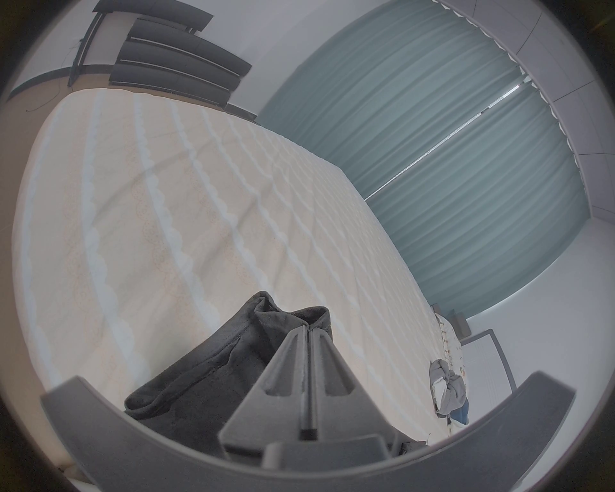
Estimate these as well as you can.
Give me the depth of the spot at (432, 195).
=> 1.199 meters
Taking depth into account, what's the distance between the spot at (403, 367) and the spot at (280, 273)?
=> 0.410 meters
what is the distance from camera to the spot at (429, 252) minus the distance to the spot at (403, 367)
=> 1.009 meters
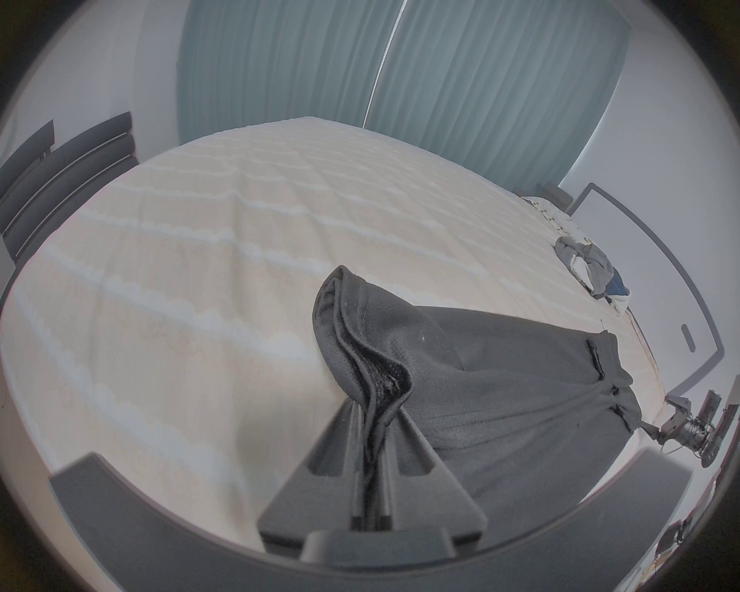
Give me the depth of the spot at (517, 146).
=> 1.074 meters
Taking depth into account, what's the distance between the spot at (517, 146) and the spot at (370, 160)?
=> 1.541 meters
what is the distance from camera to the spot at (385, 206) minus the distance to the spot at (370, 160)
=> -0.151 meters
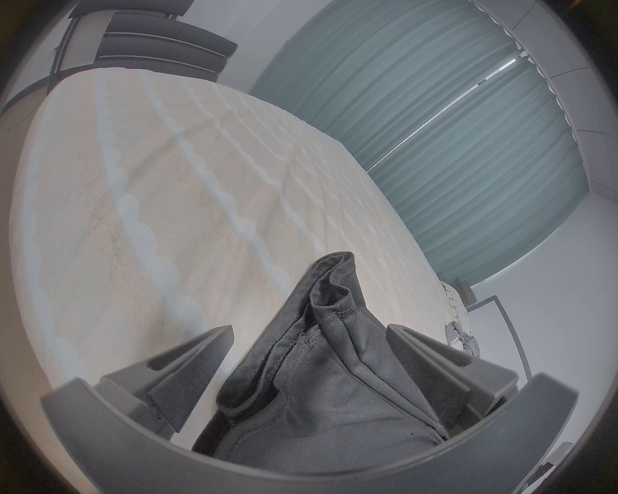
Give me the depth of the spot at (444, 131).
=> 0.979 meters
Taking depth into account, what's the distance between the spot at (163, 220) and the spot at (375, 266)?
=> 0.310 meters
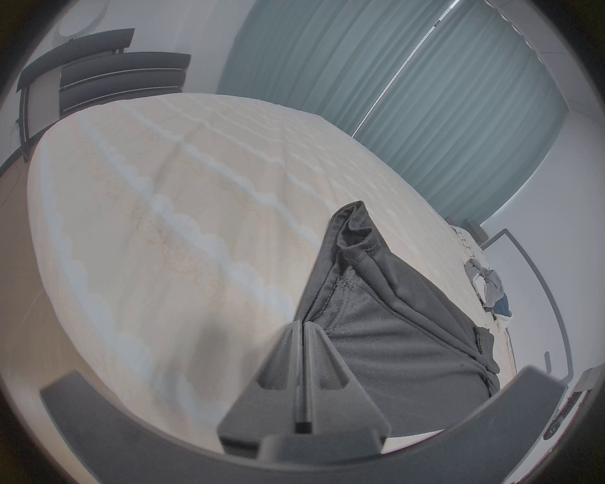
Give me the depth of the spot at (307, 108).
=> 1.272 meters
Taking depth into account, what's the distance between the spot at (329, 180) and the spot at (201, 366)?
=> 0.279 meters
